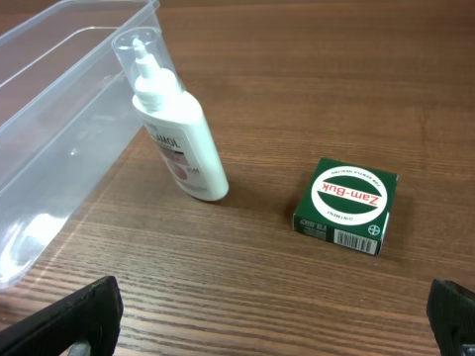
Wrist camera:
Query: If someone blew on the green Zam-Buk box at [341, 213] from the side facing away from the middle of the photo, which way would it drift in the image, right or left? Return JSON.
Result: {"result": "left"}
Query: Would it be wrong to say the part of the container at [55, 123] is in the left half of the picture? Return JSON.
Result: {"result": "no"}
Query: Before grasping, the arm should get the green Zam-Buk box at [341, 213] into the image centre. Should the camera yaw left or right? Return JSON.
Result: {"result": "right"}
